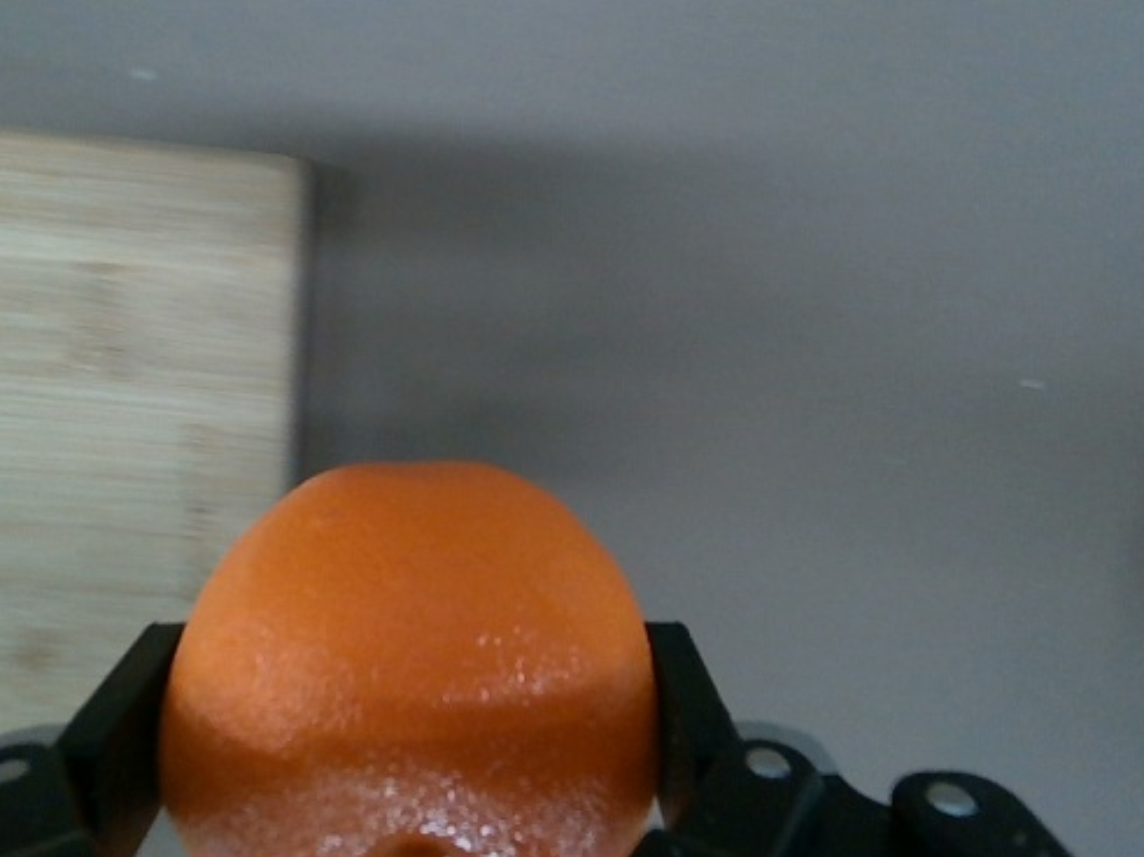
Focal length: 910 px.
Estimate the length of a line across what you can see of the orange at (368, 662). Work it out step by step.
Physical span: about 6.8 cm
Opposite edges: (175, 662), (648, 662)
Apparent span = 648 - 175 = 473 px
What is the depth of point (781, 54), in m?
0.269
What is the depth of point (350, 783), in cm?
11.3
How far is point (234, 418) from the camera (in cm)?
28.5
